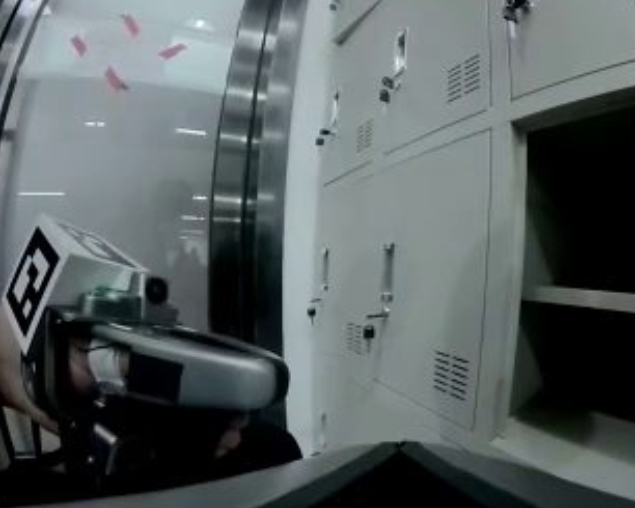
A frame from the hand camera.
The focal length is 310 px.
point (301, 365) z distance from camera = 87.8 centimetres.
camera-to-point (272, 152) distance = 90.0 centimetres.
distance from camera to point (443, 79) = 47.1 centimetres.
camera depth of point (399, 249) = 54.0 centimetres.
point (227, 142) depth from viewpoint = 99.8 centimetres.
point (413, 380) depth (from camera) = 47.1 centimetres.
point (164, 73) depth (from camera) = 97.1 centimetres.
